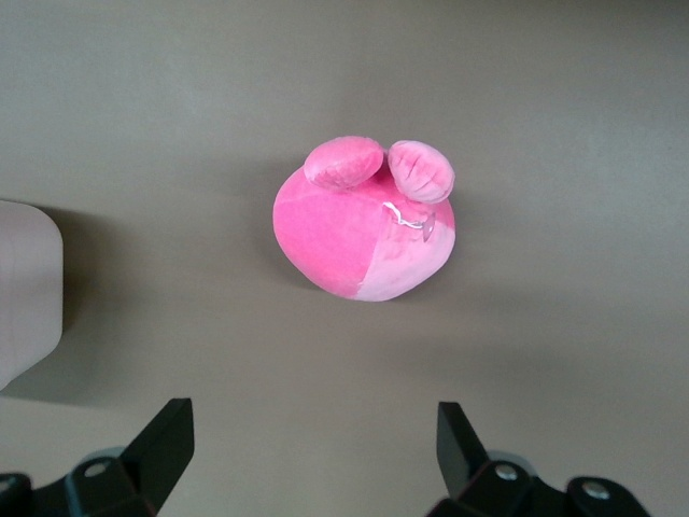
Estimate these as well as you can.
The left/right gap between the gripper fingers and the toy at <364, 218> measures 1.1 in to the right.
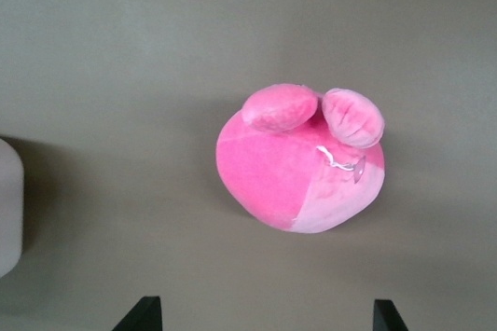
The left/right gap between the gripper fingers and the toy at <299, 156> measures 0.6 in to the right.
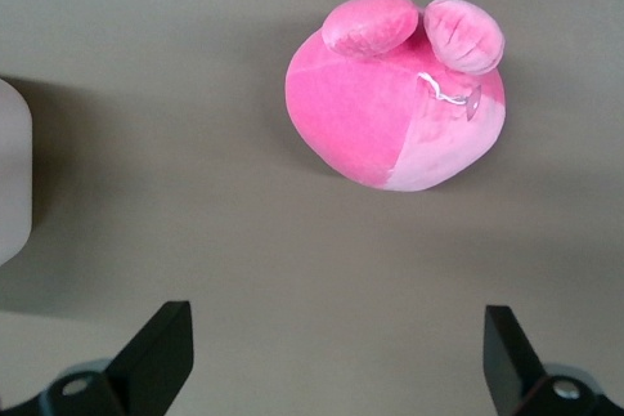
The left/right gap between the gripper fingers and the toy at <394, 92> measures 1.0 in to the right.
